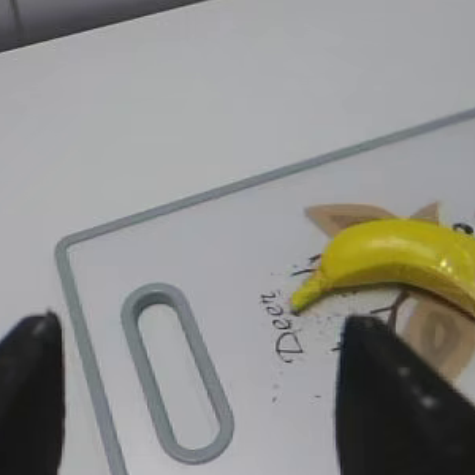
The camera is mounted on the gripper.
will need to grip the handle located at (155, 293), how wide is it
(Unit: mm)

40 millimeters

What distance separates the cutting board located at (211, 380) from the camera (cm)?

41.8 centimeters

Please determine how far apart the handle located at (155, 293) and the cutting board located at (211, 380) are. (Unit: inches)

2.7 inches

